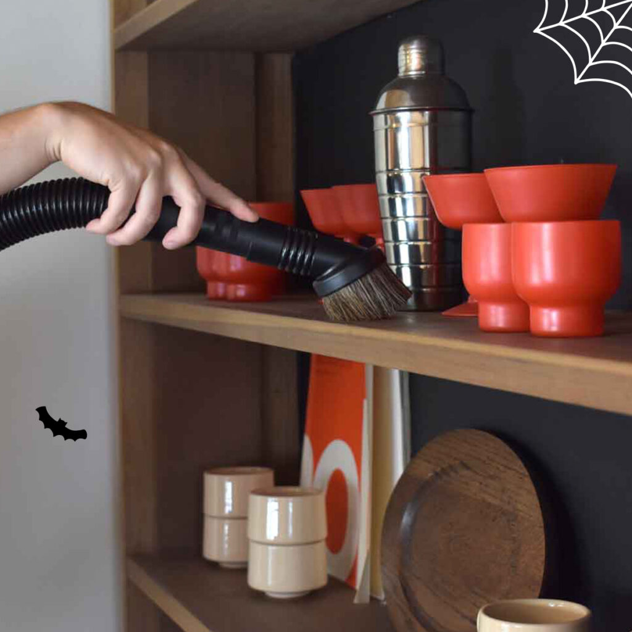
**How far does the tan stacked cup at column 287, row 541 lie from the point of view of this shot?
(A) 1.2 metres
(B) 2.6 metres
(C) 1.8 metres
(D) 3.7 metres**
(C) 1.8 metres

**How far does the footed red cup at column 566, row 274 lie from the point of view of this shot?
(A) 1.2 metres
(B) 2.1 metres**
(A) 1.2 metres

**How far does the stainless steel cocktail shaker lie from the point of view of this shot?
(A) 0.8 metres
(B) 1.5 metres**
(B) 1.5 metres

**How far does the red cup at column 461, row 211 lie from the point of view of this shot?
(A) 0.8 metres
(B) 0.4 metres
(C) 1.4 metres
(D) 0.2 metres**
(C) 1.4 metres

